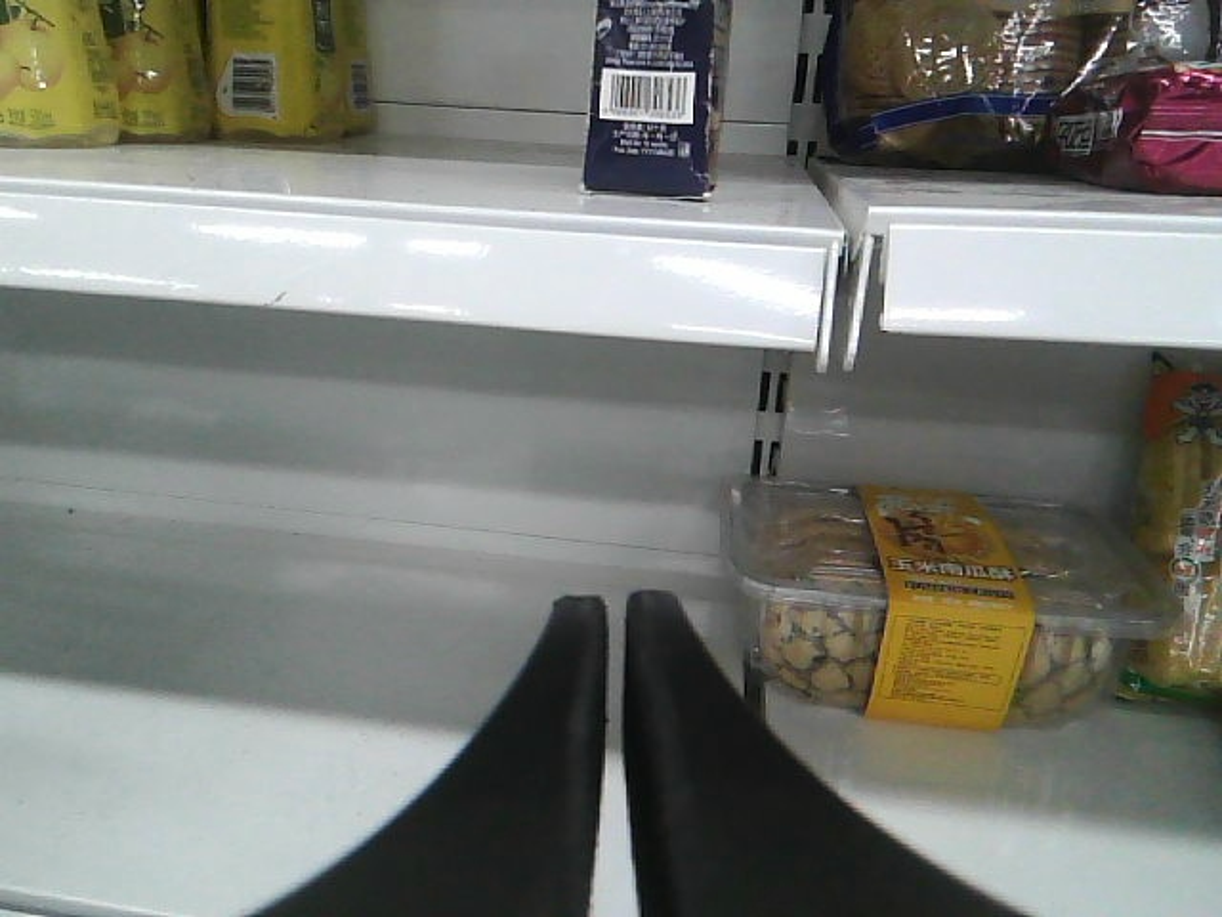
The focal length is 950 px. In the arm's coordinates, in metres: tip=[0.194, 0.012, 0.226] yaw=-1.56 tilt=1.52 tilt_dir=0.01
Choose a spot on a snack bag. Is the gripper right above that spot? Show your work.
Snack bag: at (948, 85)
Going straight down, the gripper lands at: (611, 661)
Gap right in the image ≈ 0.166 m
Gap up in the image ≈ 0.386 m
Image right, in the arm's axes = (cos(yaw), sin(yaw)) = (cos(-1.56), sin(-1.56)) = (0.011, -1.000)
Image up, in the arm's axes = (-sin(yaw), cos(yaw)) = (1.000, 0.011)
Move = gap right * image right + gap up * image up = 0.166 * (0.011, -1.000) + 0.386 * (1.000, 0.011) = (0.388, -0.162) m
Goal = tip + move = (0.194, 0.012) + (0.388, -0.162) = (0.582, -0.150) m
Length of the move = sqrt(0.388^2 + (-0.162)^2) = 0.420 m
Lined up (within 0.02 m)? 0.420 >= 0.02, so no
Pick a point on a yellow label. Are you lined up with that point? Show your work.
Yellow label: at (961, 610)
Going straight down, the gripper lands at: (611, 661)
Gap right in the image ≈ 0.192 m
Gap up in the image ≈ 0.307 m
Image right, in the arm's axes = (cos(yaw), sin(yaw)) = (cos(-1.56), sin(-1.56)) = (0.011, -1.000)
Image up, in the arm's axes = (-sin(yaw), cos(yaw)) = (1.000, 0.011)
Move = gap right * image right + gap up * image up = 0.192 * (0.011, -1.000) + 0.307 * (1.000, 0.011) = (0.309, -0.189) m
Goal = tip + move = (0.194, 0.012) + (0.309, -0.189) = (0.503, -0.177) m
Length of the move = sqrt(0.309^2 + (-0.189)^2) = 0.362 m
Lined up (within 0.02 m)? 0.362 >= 0.02, so no
